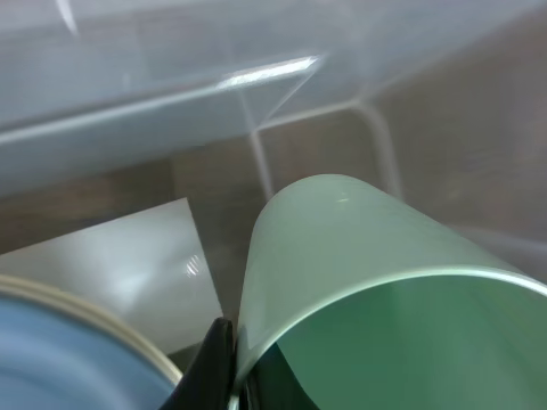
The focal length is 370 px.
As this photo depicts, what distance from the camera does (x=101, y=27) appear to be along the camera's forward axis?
0.16m

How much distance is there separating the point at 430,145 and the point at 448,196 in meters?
0.03

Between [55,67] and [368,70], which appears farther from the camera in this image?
[368,70]

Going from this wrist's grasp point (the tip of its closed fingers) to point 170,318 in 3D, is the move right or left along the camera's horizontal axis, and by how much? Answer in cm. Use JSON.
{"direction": "left", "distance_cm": 4.2}

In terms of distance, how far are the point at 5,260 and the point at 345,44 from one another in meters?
0.20

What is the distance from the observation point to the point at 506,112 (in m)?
0.24

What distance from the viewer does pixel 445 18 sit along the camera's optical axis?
0.23 metres

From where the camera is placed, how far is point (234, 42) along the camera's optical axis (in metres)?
0.18

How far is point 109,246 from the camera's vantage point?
0.544 feet

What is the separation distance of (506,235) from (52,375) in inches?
10.40

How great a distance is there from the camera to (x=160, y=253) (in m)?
0.17

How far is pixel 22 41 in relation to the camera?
15.3 cm

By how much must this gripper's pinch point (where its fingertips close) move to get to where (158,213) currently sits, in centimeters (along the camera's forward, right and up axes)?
(7.9, -4.6, 3.0)

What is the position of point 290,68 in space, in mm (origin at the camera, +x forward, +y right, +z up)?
(195, 8, 71)

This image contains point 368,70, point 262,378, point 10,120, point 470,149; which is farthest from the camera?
point 470,149

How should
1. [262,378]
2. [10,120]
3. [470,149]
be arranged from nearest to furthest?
[262,378] < [10,120] < [470,149]

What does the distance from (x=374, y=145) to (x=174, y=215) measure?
118 millimetres

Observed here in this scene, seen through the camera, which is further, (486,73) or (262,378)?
(486,73)

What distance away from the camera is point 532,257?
257mm

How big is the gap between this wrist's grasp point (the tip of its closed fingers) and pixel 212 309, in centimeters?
9.5

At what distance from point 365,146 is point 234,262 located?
0.10 m

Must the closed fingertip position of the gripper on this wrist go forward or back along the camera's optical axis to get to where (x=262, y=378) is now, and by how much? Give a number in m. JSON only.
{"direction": "back", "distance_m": 0.032}

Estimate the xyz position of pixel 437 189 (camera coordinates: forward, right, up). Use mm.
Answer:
(230, 97, 9)

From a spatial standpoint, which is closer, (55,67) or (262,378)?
(262,378)

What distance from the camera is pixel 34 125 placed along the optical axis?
6.16 inches

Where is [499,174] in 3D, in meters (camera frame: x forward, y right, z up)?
(0.245, 0.142, 0.019)

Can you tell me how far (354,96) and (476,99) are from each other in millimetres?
85
